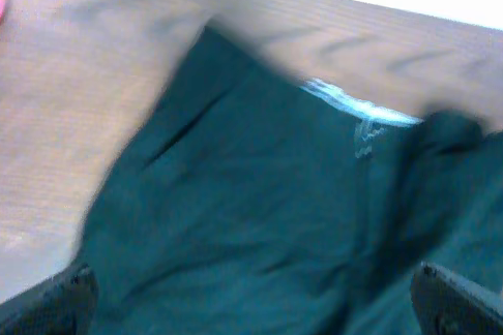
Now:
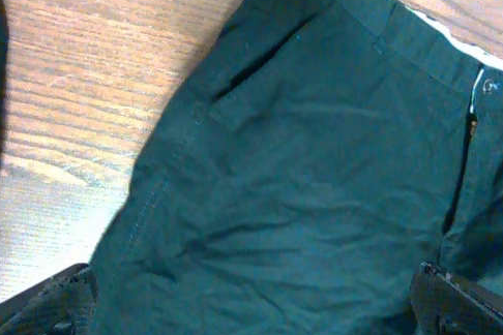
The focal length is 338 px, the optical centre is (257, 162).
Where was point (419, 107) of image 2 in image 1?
[321, 153]
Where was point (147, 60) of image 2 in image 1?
[92, 138]
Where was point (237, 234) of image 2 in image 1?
[177, 274]
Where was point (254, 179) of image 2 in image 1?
[187, 226]
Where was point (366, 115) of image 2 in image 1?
[278, 164]
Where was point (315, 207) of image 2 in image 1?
[242, 244]
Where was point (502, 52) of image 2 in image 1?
[383, 104]
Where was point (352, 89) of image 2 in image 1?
[263, 145]
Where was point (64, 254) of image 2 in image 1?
hidden
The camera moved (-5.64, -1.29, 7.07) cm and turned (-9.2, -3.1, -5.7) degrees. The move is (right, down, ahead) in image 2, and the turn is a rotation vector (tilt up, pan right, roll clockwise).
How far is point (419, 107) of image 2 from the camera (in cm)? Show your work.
Same point in image 1: (321, 153)
Lens distortion: small
Without the rotation = (321, 153) rotated by (9.2, 3.1, 5.7) degrees = (345, 105)
Parallax in x = 345 − 419 = -74 px
Pixels from centre = 345 − 257 = 88 px
Depth = (focal length × move right − pixels from centre × move ahead) ÷ parallax = (338 × (-5.64) − 88 × 7.07) ÷ (-74) = (-1906.32 − 622.16) ÷ (-74) = -2528.48 ÷ (-74) = 34.2 cm
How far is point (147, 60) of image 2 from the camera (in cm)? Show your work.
Same point in image 1: (92, 138)
Lens distortion: small
Without the rotation = (92, 138) rotated by (9.2, 3.1, 5.7) degrees = (116, 68)
Parallax in x = 116 − 147 = -31 px
Pixels from centre = 116 − 257 = -141 px
Depth = (focal length × move right − pixels from centre × move ahead) ÷ parallax = (338 × (-5.64) − (-141) × 7.07) ÷ (-31) = (-1906.32 − (-996.87)) ÷ (-31) = -909.45 ÷ (-31) = 29.3 cm
